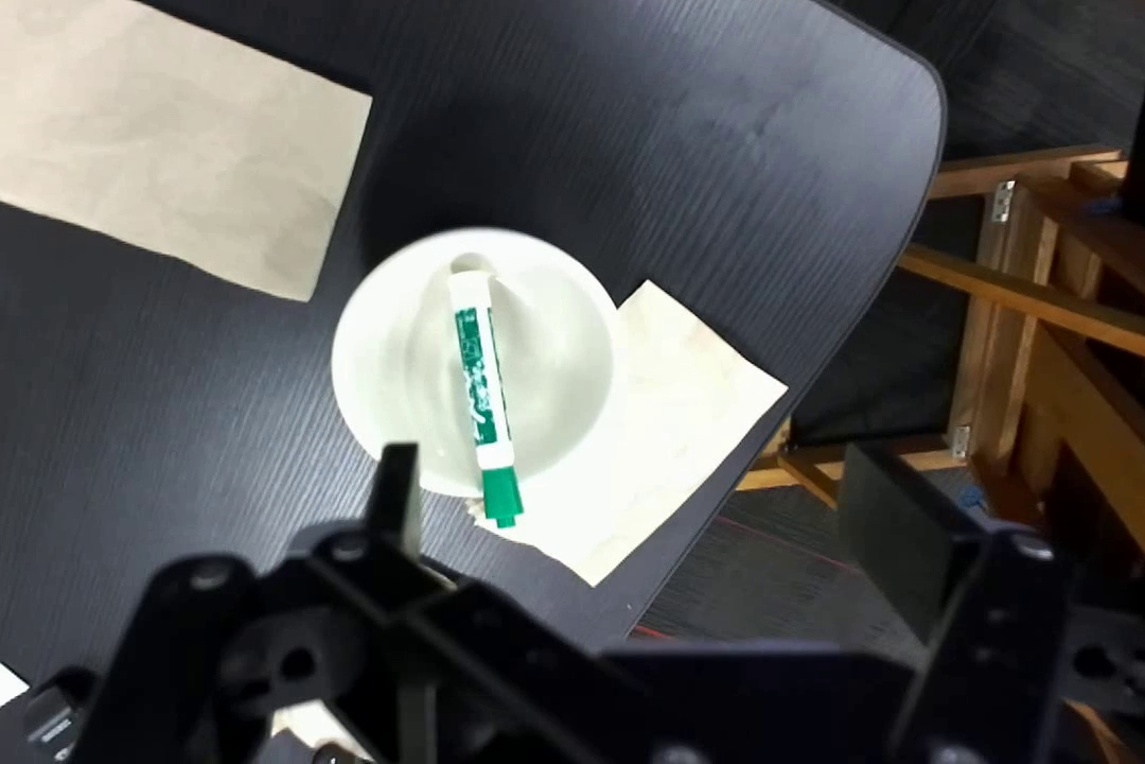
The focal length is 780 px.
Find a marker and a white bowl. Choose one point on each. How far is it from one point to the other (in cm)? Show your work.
Marker: at (485, 387), depth ≈ 36.9 cm
White bowl: at (555, 367), depth ≈ 39.0 cm
Offset in the image plane ≈ 3.7 cm
Depth offset = 39.0 - 36.9 = 2.1 cm
Straight-line distance = √(offset in the image plane² + depth offset²) = √(3.7² + 2.1²) = 4.3 cm
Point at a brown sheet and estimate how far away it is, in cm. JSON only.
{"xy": [699, 402], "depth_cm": 42.1}
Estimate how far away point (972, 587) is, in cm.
9.9
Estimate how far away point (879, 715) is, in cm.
8.5
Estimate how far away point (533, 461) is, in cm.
39.8
